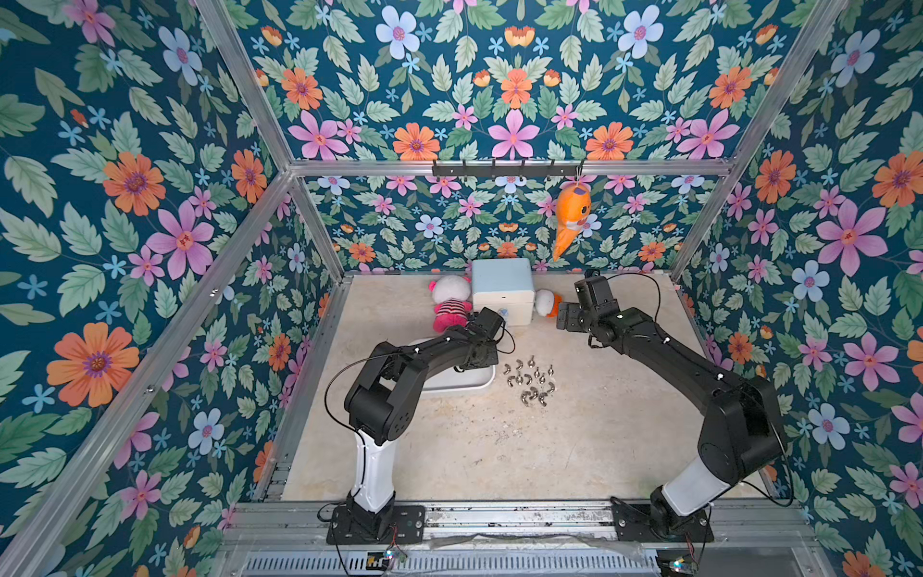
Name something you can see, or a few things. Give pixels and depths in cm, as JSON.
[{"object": "black hook rail", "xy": [552, 171], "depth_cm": 93.4}, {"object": "orange hanging fish plush", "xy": [574, 198], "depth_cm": 93.5}]
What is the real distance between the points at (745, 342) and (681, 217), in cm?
41.0
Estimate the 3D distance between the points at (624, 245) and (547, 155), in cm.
43.4
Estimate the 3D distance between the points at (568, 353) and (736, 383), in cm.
55.8
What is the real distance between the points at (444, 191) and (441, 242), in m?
0.192
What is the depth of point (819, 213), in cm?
72.9
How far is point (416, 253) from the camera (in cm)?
120.7
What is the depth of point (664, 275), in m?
1.230
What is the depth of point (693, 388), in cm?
50.7
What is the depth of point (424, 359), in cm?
55.5
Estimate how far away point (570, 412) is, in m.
0.918
